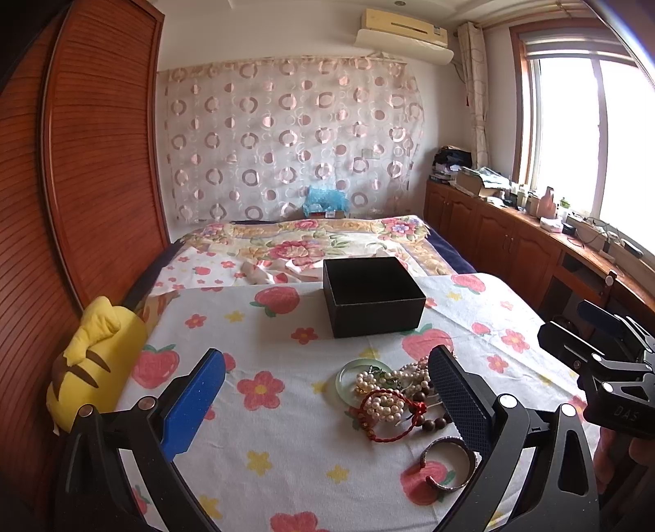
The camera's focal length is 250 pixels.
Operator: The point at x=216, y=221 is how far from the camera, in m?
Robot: 2.07 m
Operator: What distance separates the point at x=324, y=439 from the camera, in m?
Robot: 0.21 m
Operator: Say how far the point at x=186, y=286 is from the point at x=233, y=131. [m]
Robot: 1.54 m
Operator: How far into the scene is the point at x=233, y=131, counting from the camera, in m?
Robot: 1.70 m
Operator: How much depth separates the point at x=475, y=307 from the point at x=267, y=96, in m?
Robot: 1.21 m
